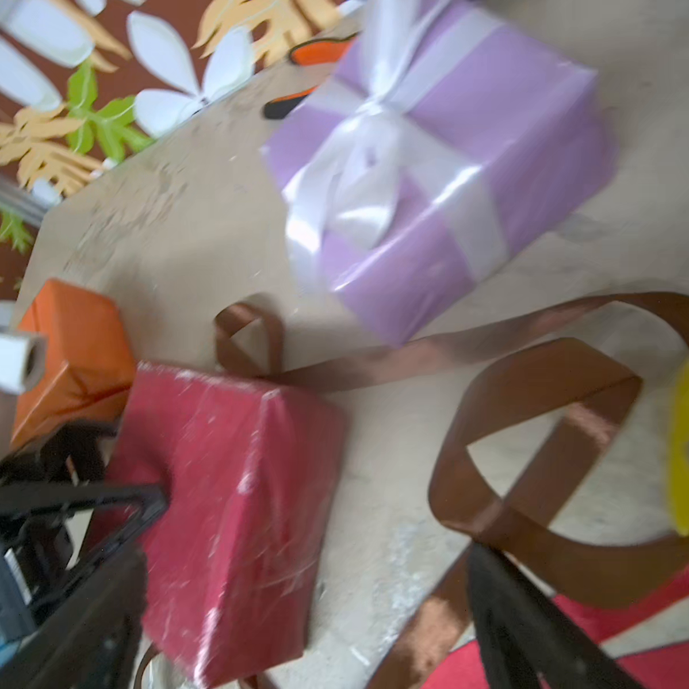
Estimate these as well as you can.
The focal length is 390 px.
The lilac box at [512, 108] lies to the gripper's right.
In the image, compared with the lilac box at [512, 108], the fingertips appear lower.
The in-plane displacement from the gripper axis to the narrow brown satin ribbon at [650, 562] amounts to 0.14 meters to the right and 0.05 meters down.
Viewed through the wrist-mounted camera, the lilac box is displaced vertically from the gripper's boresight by 0.10 meters up.
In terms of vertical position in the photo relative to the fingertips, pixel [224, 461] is further up.
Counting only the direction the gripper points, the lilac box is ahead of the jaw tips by 0.12 meters.
